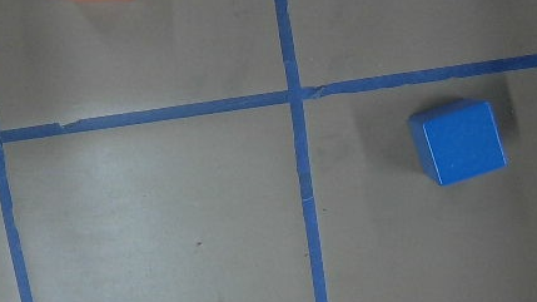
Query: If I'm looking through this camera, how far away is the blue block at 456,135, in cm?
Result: 40.9
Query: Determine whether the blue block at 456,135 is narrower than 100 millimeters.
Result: Yes
